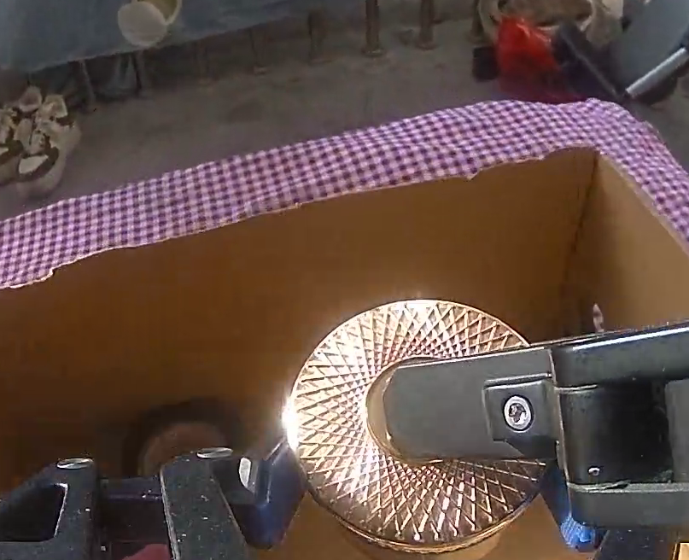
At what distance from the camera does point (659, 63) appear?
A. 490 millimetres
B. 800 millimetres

B.

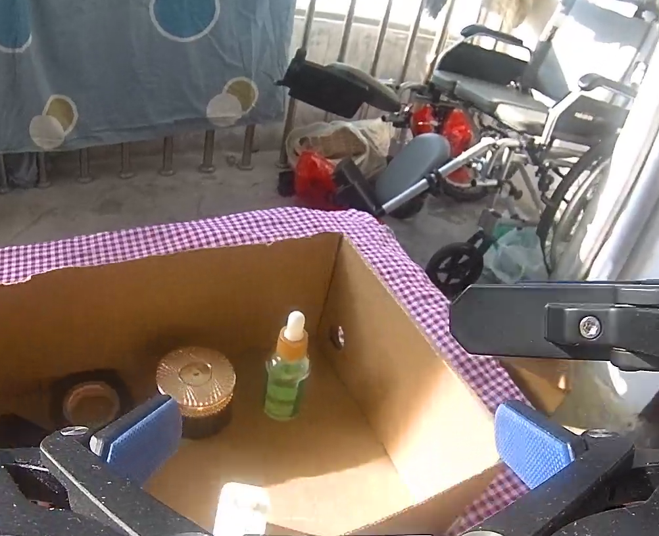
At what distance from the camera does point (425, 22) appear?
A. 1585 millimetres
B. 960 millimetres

A.

